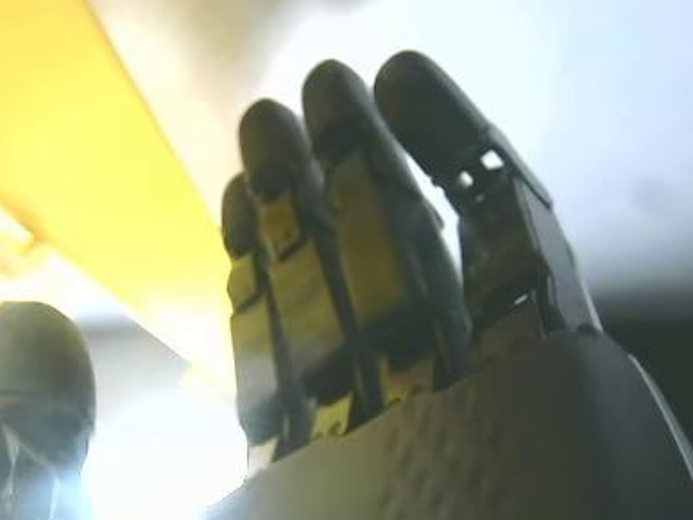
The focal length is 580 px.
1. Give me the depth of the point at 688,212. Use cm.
25.3 centimeters
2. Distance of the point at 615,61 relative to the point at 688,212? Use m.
0.114 meters
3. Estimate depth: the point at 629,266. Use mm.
313 millimeters
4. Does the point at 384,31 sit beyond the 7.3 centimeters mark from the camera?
yep
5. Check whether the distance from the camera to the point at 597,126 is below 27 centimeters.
yep
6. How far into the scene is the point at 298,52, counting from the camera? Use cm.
16.3 centimeters
